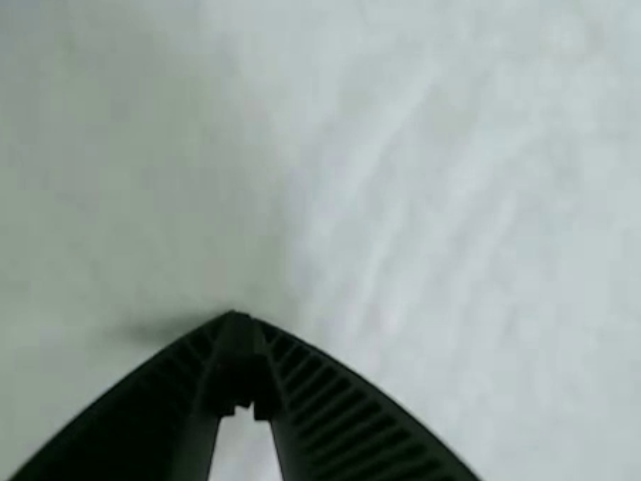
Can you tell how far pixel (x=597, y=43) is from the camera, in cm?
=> 12 cm.
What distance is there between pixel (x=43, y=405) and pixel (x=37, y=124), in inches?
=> 2 in.
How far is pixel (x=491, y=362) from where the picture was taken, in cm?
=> 13 cm.
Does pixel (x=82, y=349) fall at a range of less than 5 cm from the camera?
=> No.
